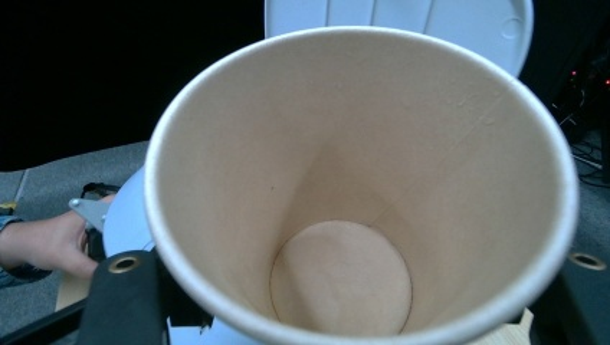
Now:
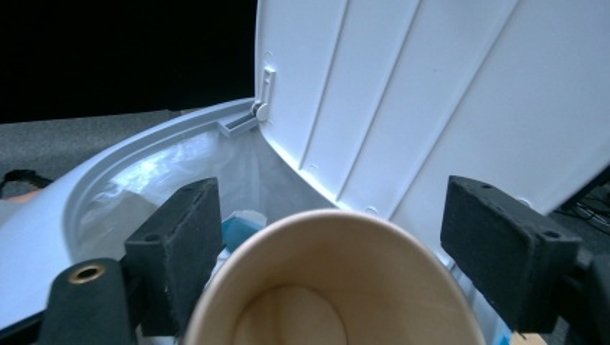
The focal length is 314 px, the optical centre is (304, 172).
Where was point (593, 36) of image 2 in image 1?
[478, 15]
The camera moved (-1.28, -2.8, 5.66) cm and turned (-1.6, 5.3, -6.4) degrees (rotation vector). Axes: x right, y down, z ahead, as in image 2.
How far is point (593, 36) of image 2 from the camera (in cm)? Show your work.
Match in image 1: (478, 15)
Lens distortion: small
With the camera's turn undone = (478, 15) rotated by (1.6, -5.3, 6.4) degrees = (460, 30)
Disparity in x = 460 - 593 = -133 px
Pixels from centre = 460 - 304 = 156 px
Depth = (focal length * move right - pixels from centre * move ahead) / disparity = (314 * (-1.28) - 156 * 5.66) / (-133) = (-401.92 - 882.96) / (-133) = -1284.88 / (-133) = 9.7 cm
